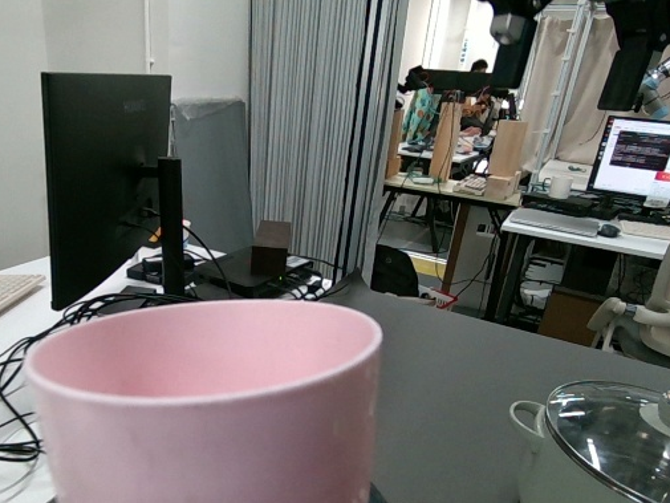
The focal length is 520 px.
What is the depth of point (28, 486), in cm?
62.5
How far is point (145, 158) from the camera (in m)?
0.956
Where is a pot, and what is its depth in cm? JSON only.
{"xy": [604, 471], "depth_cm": 49.9}
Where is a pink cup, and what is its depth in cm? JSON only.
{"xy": [206, 425], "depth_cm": 7.7}
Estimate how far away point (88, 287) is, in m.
0.808
